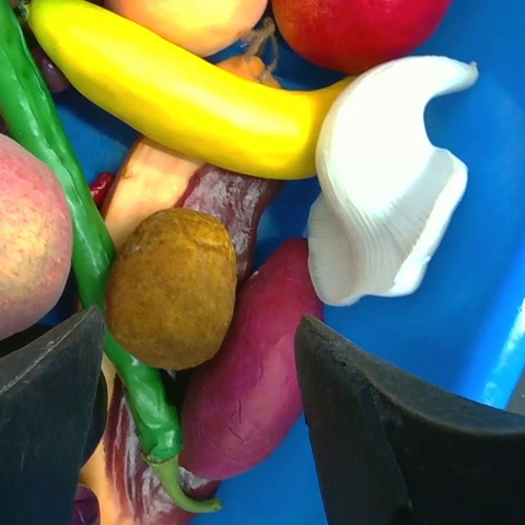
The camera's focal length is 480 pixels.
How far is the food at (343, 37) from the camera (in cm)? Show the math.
Real span ~ 5.6 cm
Edge pixels: (284, 37), (428, 37)
Span in pixels = 428 - 284 = 144 px
Depth = focal length * real span / span in pixels = 480 * 5.6 / 144 = 18.7 cm
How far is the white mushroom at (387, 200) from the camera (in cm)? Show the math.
Real span ~ 8.4 cm
Edge pixels: (377, 295), (403, 58)
Span in pixels = sqrt((403 - 377)**2 + (295 - 58)**2) = 238 px
Depth = focal length * real span / span in pixels = 480 * 8.4 / 238 = 16.9 cm
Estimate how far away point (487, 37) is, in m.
0.170
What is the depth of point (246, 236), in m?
0.220
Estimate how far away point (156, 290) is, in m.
0.160
